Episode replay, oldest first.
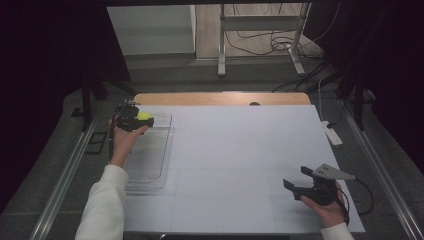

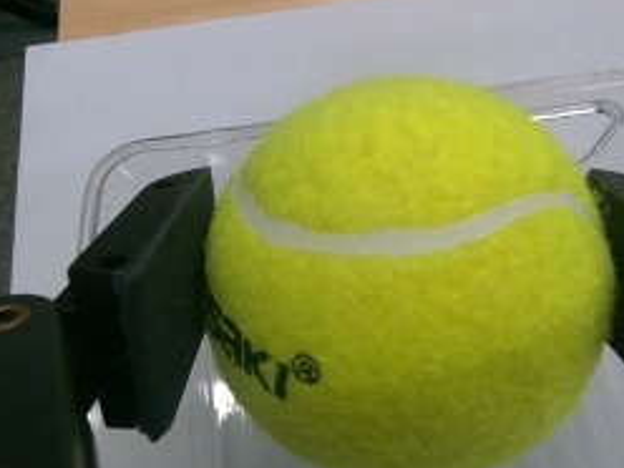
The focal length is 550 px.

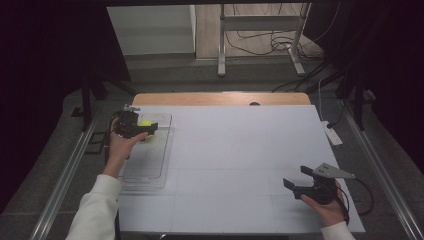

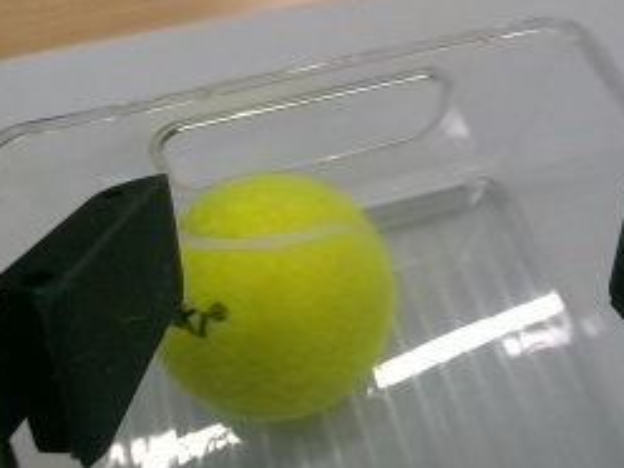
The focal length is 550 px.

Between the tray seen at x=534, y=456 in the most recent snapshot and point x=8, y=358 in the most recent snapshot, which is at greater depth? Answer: The tray seen at x=534, y=456 in the most recent snapshot.
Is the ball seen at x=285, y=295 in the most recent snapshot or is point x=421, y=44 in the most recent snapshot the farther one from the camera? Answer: Point x=421, y=44 in the most recent snapshot.
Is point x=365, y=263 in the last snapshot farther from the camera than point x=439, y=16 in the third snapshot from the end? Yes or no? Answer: No.
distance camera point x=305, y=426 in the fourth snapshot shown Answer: Approx. 0.168m.
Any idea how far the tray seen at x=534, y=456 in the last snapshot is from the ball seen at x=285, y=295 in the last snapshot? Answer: Approx. 0.098m.
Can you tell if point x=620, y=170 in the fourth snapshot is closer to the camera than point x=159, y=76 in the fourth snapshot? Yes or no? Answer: Yes.
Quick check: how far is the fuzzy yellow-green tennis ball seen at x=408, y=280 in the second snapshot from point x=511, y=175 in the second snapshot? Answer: Approx. 0.023m.
